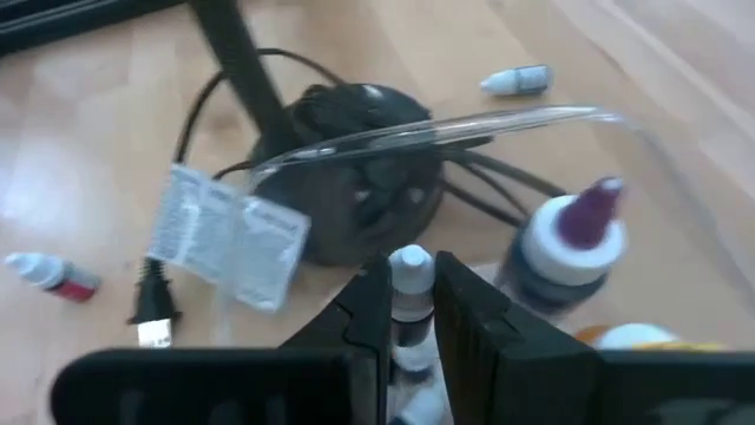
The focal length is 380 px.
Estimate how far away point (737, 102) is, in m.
0.260
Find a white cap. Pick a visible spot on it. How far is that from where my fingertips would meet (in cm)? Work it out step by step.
Where the fingertips would meet: pixel (411, 277), depth ≈ 10.9 cm
White cap: pixel (40, 267), depth ≈ 21.4 cm
Forward = object depth - fingertip depth = 21.4 - 10.9 = 10.5 cm
Right of the fingertips ≈ -19.9 cm
Down from the fingertips ≈ 1.3 cm
Distance = sqrt(forward^2 + right^2 + down^2) = sqrt(10.5^2 + (-19.9)^2 + 1.3^2) = 22.5 cm
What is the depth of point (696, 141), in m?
0.248
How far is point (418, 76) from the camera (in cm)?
30.9
